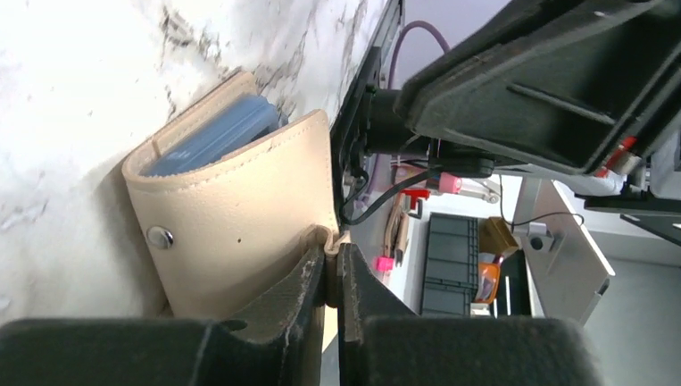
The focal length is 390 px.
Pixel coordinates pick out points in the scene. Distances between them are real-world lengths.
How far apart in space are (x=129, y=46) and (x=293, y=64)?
113 mm

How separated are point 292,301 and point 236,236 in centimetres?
3.0

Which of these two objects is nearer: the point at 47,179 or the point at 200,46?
the point at 47,179

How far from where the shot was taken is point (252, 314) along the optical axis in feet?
0.26

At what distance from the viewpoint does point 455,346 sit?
32 millimetres

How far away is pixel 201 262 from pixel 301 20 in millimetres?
145

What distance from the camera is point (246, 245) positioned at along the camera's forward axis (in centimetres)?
11.4

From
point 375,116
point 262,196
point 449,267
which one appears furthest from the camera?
point 449,267

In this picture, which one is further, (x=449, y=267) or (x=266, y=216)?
(x=449, y=267)

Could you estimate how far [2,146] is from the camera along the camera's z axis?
6.8 centimetres

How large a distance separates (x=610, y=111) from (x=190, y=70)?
5.91 inches

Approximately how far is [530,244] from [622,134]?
745 mm

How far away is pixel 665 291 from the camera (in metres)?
2.52

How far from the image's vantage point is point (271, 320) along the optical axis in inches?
3.00

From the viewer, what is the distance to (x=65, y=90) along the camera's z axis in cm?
7.9

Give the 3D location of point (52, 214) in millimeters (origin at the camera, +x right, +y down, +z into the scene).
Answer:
(-58, 4, 78)

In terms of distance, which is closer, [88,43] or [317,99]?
[88,43]

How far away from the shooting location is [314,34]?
226 millimetres

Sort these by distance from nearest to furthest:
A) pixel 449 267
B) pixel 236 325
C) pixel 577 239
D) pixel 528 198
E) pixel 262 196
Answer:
pixel 236 325 → pixel 262 196 → pixel 577 239 → pixel 528 198 → pixel 449 267

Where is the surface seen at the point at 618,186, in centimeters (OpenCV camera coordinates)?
(31.2, -0.8, 42.1)

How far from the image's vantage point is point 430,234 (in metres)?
2.72

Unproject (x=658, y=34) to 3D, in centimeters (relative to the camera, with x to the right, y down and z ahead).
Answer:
(11.0, -5.5, 13.0)

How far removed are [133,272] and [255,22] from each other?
104 millimetres
